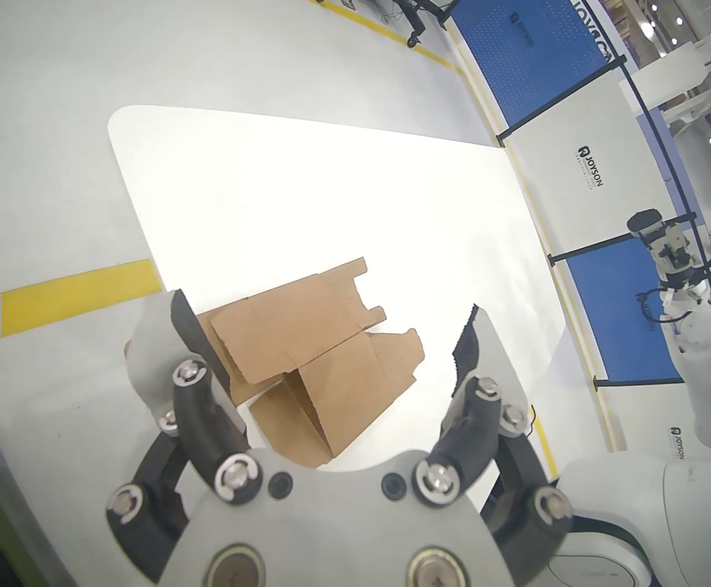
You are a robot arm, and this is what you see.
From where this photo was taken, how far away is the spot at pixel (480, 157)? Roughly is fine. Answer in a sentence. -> The distance from the camera to the spot at pixel (480, 157) is 26 inches.
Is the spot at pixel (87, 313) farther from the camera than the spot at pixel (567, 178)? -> no
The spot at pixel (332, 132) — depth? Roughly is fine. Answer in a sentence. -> The z-distance from the camera to the spot at pixel (332, 132) is 14 inches.
